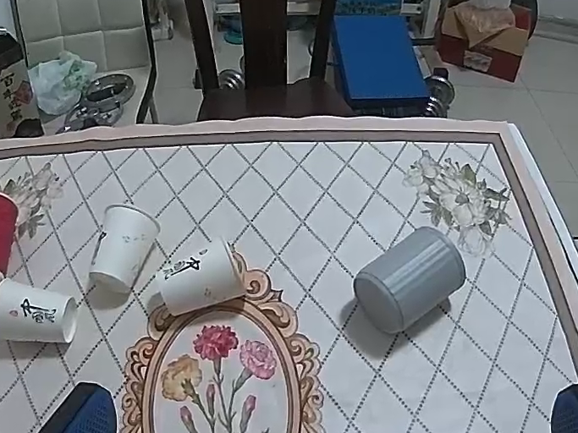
Question: Depth to the grey cup, please. Reply in plain English.
Answer: From the lens, the grey cup is about 0.536 metres away.

Question: Would you mind estimating how wide the grey cup is? Reply in plain English.
Answer: To fit around the grey cup, the fingers should spread 0.078 metres.

Question: How much length does the grey cup have? Reply in plain English.
Answer: The physical length of the grey cup comes to roughly 0.118 metres.

